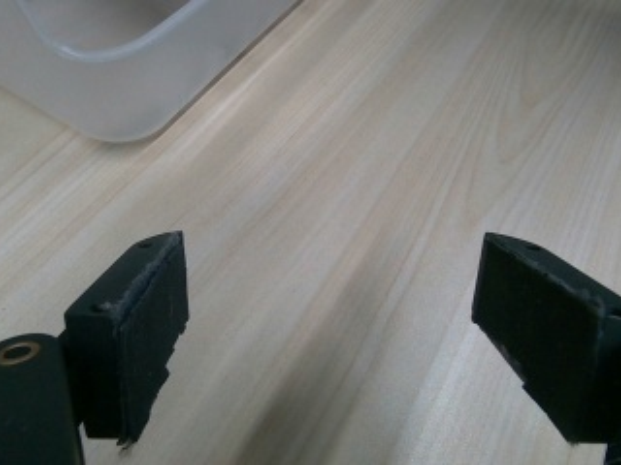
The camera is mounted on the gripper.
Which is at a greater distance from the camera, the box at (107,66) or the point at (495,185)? The point at (495,185)
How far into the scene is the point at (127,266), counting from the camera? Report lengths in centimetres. 7.5 centimeters
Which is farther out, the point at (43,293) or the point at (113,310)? The point at (43,293)
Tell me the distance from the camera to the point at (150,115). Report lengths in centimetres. 15.5 centimeters
